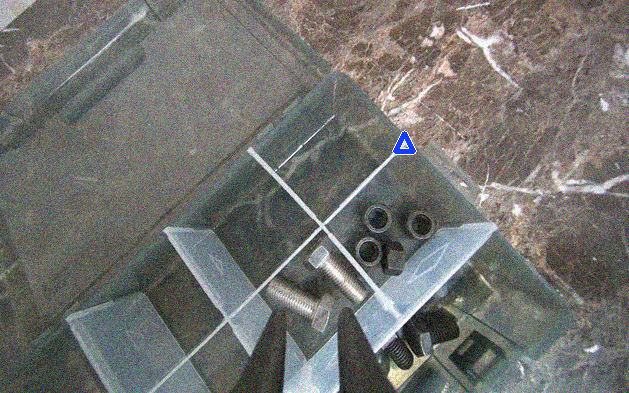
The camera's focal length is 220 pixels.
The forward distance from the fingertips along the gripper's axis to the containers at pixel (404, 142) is 0.07 m.
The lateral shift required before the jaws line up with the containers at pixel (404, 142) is 0.06 m right.
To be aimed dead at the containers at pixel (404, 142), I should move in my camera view up.
